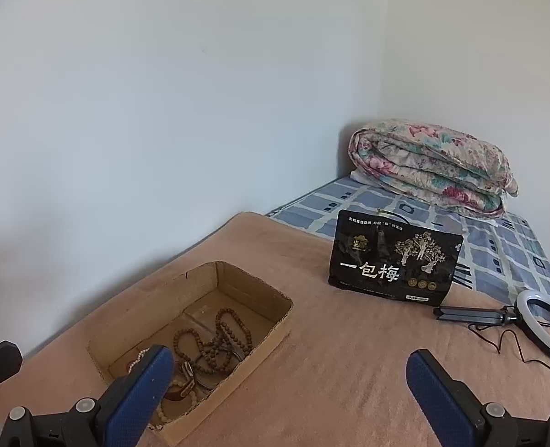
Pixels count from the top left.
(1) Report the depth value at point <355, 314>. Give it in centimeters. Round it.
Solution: 45 cm
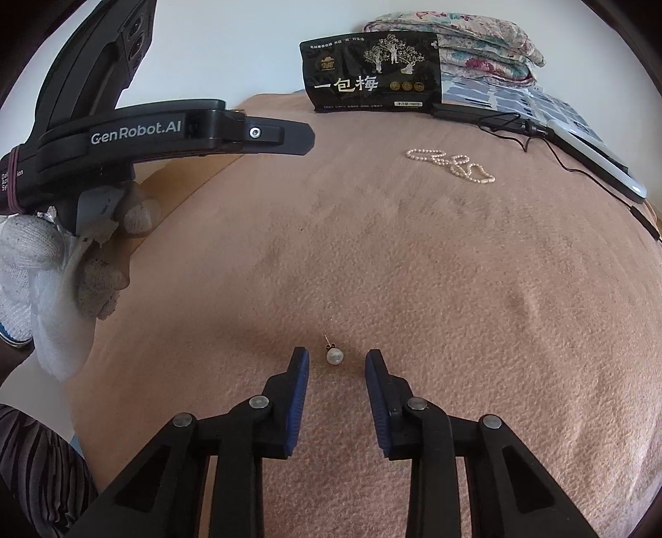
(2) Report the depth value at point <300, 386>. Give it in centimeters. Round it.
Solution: 9 cm
